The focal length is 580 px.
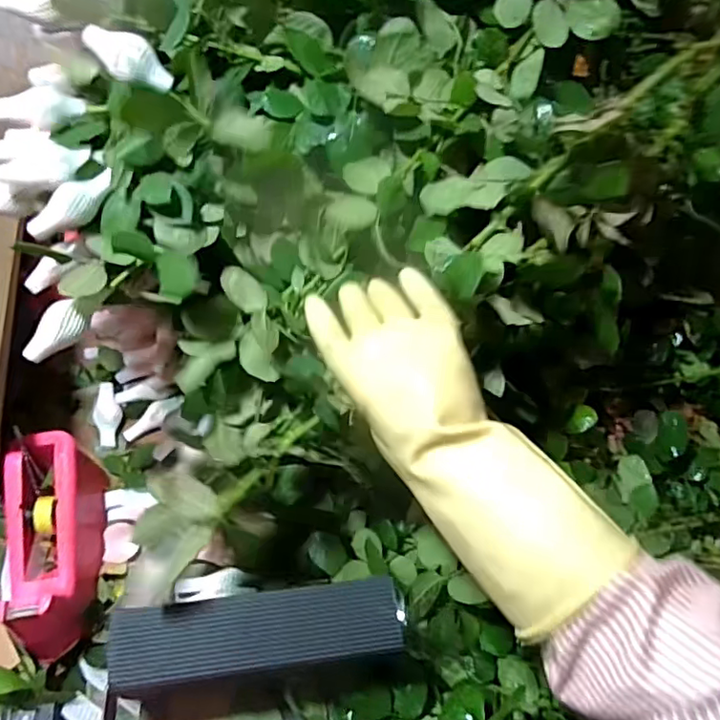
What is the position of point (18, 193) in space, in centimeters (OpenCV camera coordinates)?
(-28.3, -13.8, 47.9)

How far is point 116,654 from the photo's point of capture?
1.316 ft

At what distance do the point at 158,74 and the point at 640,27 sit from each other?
506 mm

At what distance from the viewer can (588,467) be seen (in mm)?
622

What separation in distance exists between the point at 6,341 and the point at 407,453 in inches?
15.89

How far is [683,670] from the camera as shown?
11.71 inches

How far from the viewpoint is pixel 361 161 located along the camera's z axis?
517 millimetres

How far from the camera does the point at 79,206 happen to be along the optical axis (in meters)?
0.471

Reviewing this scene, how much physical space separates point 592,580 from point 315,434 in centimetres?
23.4

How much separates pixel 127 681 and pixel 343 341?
11.26 inches

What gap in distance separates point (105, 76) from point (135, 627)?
1.448 feet

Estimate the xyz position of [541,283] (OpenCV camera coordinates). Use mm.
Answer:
(158, -67, 518)

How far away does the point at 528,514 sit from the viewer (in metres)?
0.346

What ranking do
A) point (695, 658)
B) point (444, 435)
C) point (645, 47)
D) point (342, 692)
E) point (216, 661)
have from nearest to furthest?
1. point (695, 658)
2. point (444, 435)
3. point (216, 661)
4. point (342, 692)
5. point (645, 47)

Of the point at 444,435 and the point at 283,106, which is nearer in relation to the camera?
the point at 444,435

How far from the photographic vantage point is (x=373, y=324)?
16.96 inches

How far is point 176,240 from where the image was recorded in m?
0.490

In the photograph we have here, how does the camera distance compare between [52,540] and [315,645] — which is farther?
[52,540]

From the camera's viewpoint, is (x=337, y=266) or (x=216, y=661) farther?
(x=337, y=266)

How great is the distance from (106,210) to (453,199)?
0.964 ft

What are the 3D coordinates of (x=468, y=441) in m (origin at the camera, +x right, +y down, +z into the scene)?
(0.070, 0.053, 0.378)

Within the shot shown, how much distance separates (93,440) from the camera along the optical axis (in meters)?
0.692

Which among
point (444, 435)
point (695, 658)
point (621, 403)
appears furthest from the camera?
point (621, 403)
